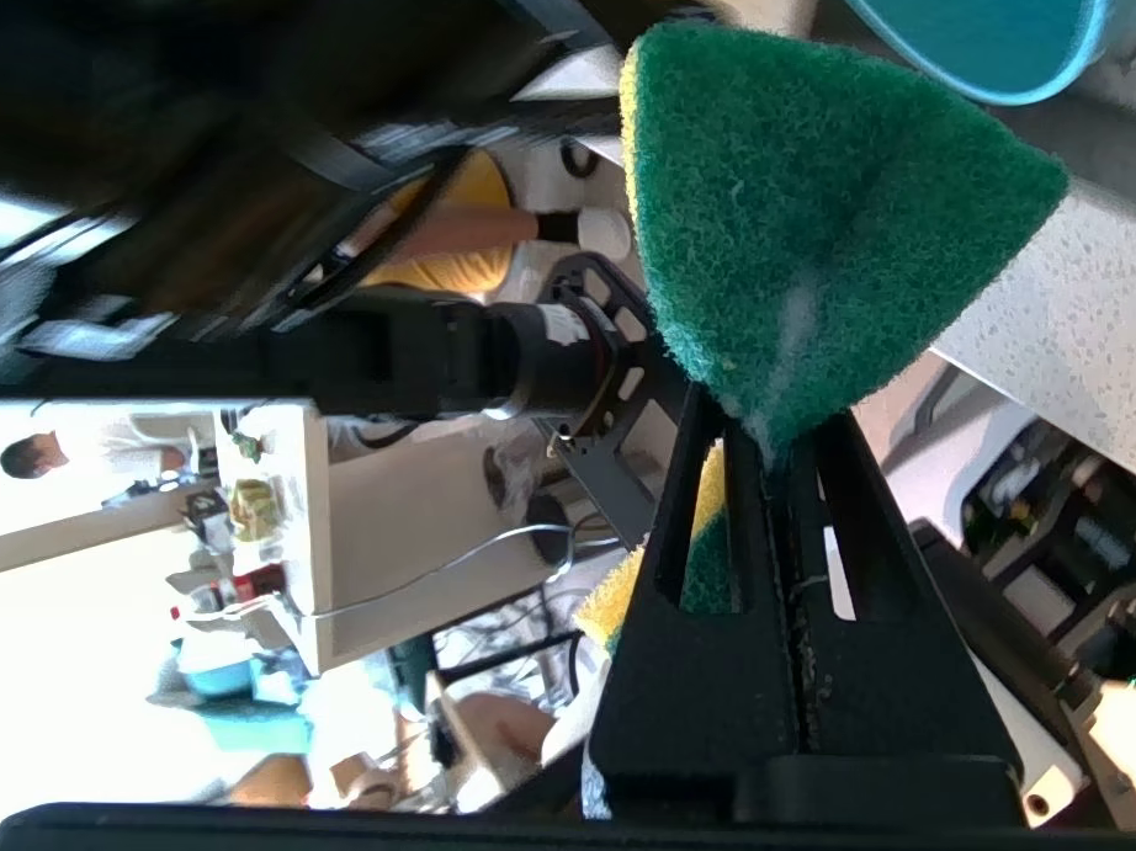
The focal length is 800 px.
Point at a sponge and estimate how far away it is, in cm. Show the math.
Pixel: (839, 200)
Opposite edges: (641, 39), (936, 334)
Apparent size = √((936 - 641)² + (334 - 39)²) = 417 px
Physical size ≈ 5.1 cm
Distance = focal length · physical size / apparent size = 800 · 5.1 / 417 = 9.8 cm
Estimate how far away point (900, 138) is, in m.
0.097
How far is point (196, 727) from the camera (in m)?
3.757
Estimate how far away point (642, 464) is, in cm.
61.6
